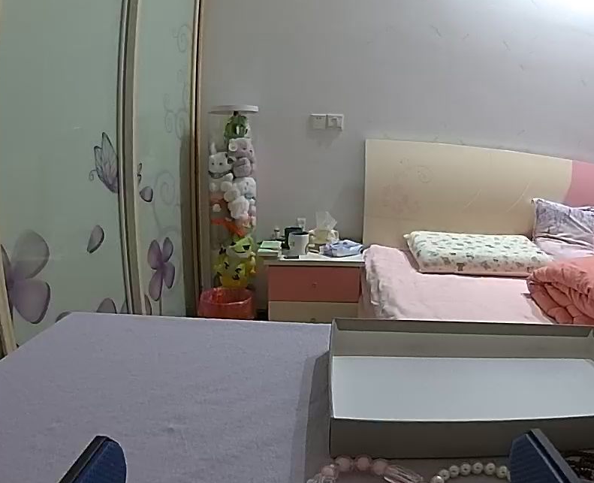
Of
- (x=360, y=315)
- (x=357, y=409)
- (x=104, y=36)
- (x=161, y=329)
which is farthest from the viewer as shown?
(x=360, y=315)

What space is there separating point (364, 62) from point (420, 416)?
7.280ft

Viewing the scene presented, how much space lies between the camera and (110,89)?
1425 mm

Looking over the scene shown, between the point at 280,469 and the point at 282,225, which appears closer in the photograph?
the point at 280,469

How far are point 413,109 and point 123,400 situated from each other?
222.5cm

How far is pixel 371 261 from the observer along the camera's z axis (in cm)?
210.5

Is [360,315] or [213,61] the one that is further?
[213,61]

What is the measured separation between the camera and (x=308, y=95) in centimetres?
232.4

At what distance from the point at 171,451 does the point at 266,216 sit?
84.29 inches

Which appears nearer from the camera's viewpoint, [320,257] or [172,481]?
[172,481]

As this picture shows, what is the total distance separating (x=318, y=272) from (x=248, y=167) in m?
0.606

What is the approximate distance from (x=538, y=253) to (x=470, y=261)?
373 millimetres

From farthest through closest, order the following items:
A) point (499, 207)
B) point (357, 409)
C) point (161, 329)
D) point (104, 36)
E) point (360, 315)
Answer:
point (499, 207) → point (360, 315) → point (104, 36) → point (161, 329) → point (357, 409)

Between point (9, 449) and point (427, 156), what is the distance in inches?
89.06

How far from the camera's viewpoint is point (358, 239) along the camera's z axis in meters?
2.406

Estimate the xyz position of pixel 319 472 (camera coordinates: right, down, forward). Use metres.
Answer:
(0.014, 0.156, 0.288)

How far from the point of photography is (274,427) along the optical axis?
0.344m

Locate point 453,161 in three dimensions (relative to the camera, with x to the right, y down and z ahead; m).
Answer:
(0.797, -0.429, 2.270)

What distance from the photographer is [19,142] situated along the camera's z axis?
3.106 feet

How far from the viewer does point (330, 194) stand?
7.850 feet

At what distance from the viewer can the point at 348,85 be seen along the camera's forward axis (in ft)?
7.557

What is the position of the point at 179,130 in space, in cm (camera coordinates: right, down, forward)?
(-56.0, -53.9, 212.8)

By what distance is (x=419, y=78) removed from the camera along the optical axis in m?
2.270
